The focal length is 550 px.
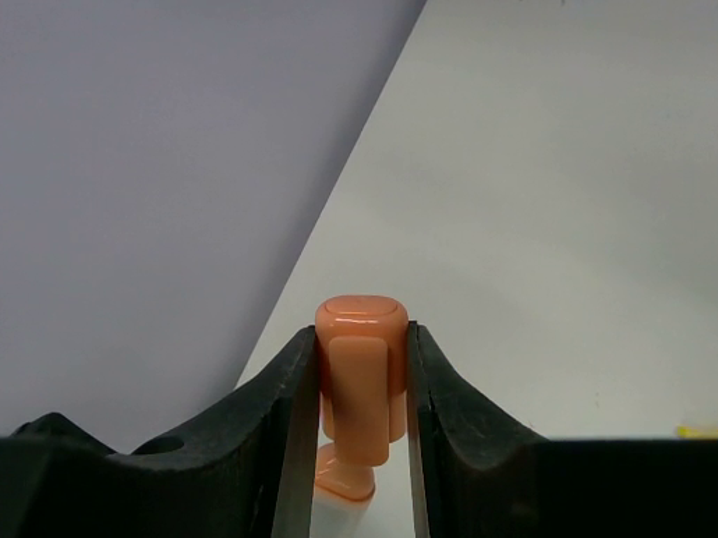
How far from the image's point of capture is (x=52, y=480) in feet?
0.114

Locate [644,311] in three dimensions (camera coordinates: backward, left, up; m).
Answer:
(-0.345, -0.184, -0.027)

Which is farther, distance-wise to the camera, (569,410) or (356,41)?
(356,41)

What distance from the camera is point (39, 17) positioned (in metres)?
0.441

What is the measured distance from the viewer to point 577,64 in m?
0.441

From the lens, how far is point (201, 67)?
522 millimetres

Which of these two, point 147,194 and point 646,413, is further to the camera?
point 147,194

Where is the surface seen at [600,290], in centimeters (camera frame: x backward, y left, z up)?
(-37.0, -16.6, -1.5)

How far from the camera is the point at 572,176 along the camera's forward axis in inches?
16.28

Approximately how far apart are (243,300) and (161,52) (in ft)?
0.885

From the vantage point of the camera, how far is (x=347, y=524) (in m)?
0.187

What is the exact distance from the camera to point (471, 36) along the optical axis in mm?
542

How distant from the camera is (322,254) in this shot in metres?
0.601

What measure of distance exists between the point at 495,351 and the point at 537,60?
0.846 feet

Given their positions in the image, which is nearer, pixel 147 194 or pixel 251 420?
pixel 251 420

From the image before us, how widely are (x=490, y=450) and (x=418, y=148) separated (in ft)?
1.634

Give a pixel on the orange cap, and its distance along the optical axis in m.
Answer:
[361,377], 0.137 m

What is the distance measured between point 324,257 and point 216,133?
166 mm
